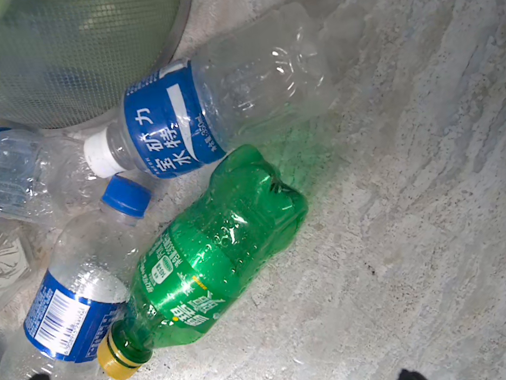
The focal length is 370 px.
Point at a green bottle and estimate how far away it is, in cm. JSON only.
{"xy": [203, 261], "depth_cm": 19.9}
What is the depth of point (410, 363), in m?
0.22
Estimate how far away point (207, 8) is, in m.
0.28
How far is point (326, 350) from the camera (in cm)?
23.2
